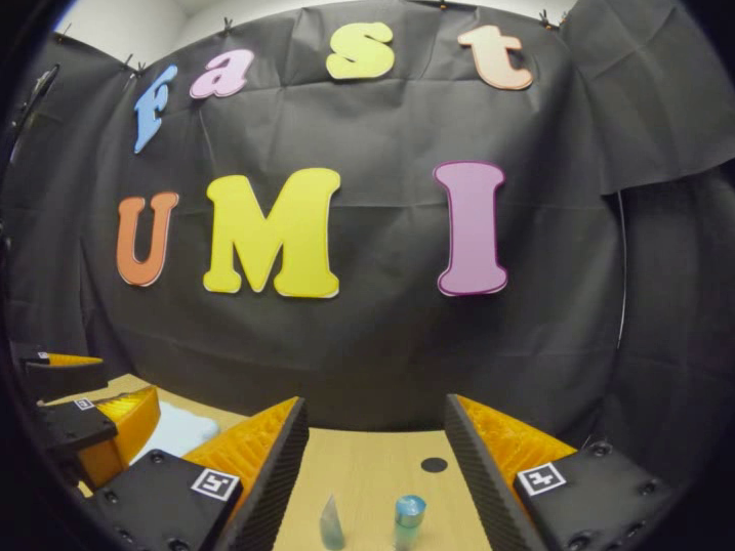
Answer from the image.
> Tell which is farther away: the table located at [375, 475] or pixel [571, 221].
pixel [571, 221]
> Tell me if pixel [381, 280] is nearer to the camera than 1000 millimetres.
yes
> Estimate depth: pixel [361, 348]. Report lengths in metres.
0.795 metres
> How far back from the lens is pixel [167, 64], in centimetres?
98.9 centimetres
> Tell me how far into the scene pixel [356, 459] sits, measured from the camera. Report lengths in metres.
0.667 metres
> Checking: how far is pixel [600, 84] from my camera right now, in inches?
30.0 inches
